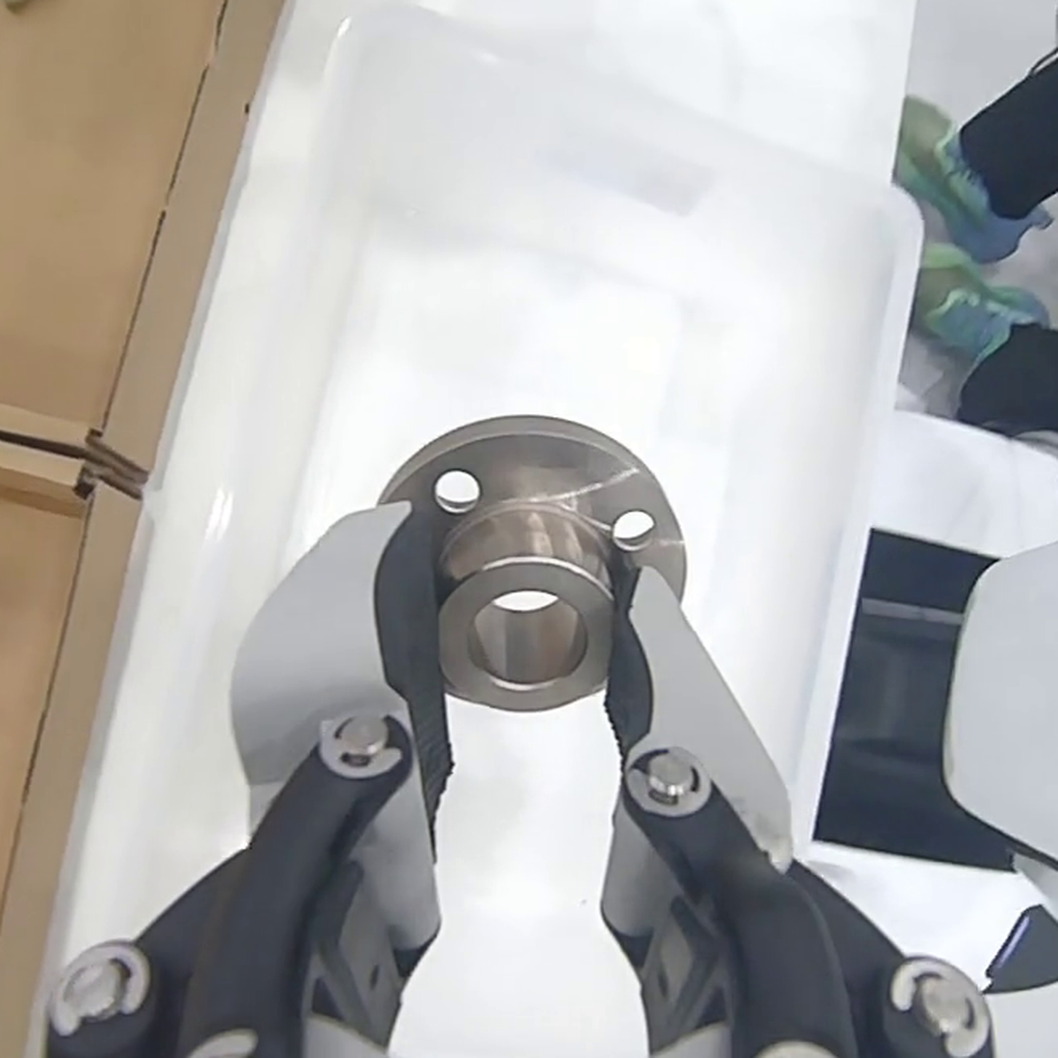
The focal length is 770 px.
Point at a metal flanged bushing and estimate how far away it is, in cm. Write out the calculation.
Position in the image: (545, 511)
Opposite edges: (498, 419), (591, 692)
Size in the image = √((591 - 498)² + (692 - 419)²) = 288 px
Real size ≈ 4.8 cm
Depth = focal length × real size / size in the image = 770 × 4.8 / 288 = 12.8 cm
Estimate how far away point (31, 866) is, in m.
0.243
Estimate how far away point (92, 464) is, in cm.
23.3
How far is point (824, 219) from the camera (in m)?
0.270
